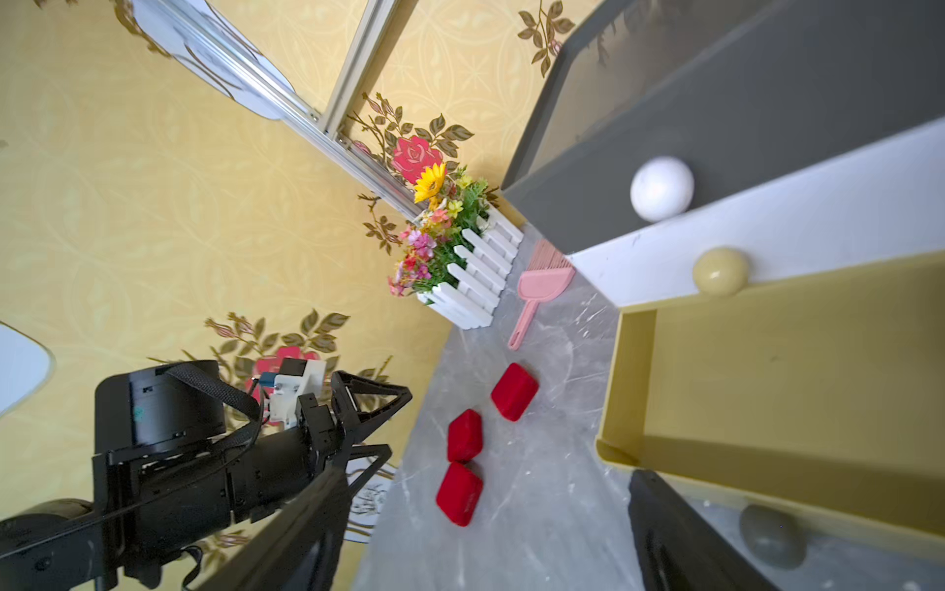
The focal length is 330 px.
Is 200 mm more than the distance from the fingertips to the olive-yellow bottom drawer at 775,392? (yes/no)
=> No.
Is 130 mm more than the distance from the fingertips to the yellowish knob at 723,269? (yes/no)
=> No.
